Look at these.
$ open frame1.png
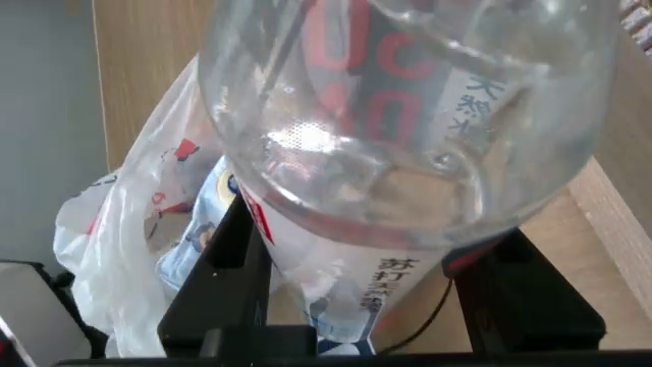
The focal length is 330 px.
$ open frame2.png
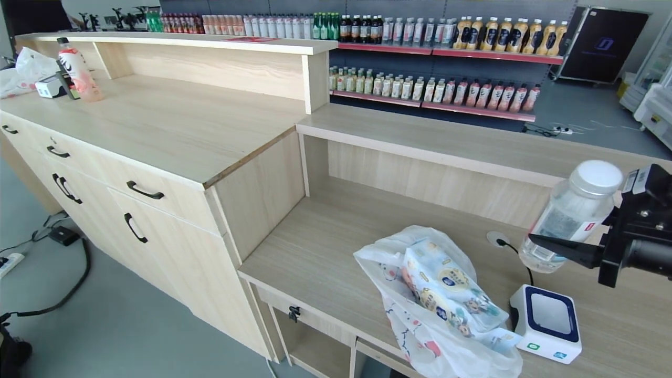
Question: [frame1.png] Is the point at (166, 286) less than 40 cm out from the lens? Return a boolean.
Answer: true

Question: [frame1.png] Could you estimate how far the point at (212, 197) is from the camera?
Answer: about 28.7 cm

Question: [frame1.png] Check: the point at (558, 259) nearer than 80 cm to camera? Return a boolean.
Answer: true

